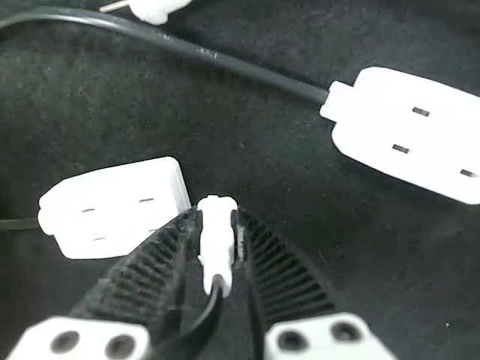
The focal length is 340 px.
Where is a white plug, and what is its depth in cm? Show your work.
Location: (216, 244)
Edges: (199, 245), (235, 247)
Size in the image = sqrt((235 - 199)^2 + (247 - 245)^2) = 36 px
True size: about 1.2 cm
Depth = focal length * true size / size in the image = 340 * 1.2 / 36 = 11.3 cm
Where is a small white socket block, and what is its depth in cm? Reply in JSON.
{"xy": [112, 206], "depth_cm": 12.4}
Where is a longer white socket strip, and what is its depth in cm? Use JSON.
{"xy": [412, 130], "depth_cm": 9.6}
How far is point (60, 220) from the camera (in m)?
0.127
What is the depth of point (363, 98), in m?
0.098
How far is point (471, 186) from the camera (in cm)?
9.8
